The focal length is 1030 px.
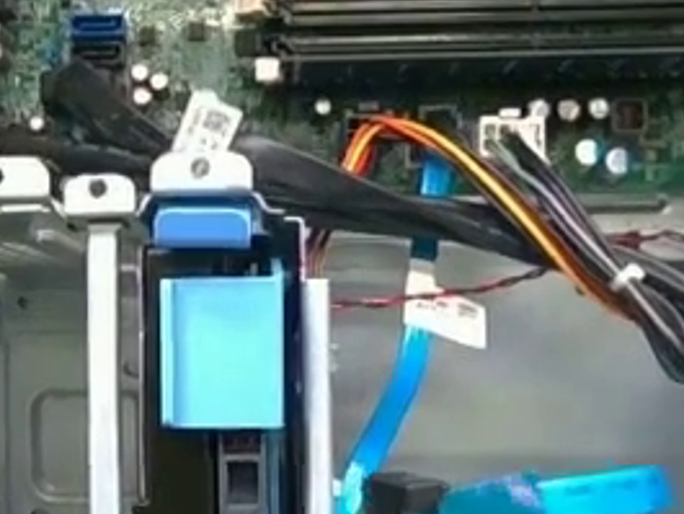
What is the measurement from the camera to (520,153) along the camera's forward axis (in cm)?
28.9

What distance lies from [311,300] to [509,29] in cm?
16.2

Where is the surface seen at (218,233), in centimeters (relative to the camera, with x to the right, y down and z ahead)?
(-2.1, -0.4, 17.2)

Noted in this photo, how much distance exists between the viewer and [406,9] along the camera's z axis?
317 mm

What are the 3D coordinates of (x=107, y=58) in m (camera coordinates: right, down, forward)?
(-0.072, -0.061, 0.310)

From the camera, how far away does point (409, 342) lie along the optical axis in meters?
0.267

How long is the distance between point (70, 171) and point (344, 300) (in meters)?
0.099

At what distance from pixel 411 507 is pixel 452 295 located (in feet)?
0.249

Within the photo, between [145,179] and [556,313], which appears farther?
[556,313]

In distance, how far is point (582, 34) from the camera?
31.6 centimetres

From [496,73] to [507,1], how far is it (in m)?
0.026

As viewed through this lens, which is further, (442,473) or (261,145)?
(442,473)

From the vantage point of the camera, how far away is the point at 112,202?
0.571 ft

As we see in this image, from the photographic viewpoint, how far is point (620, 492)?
20.5 centimetres

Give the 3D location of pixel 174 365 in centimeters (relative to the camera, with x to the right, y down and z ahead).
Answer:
(-2.9, 1.9, 17.4)

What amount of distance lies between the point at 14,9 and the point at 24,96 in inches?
1.04

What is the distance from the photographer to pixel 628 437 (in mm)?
340

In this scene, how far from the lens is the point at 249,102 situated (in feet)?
1.046

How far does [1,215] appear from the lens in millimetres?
186

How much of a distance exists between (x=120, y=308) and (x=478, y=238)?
0.119m
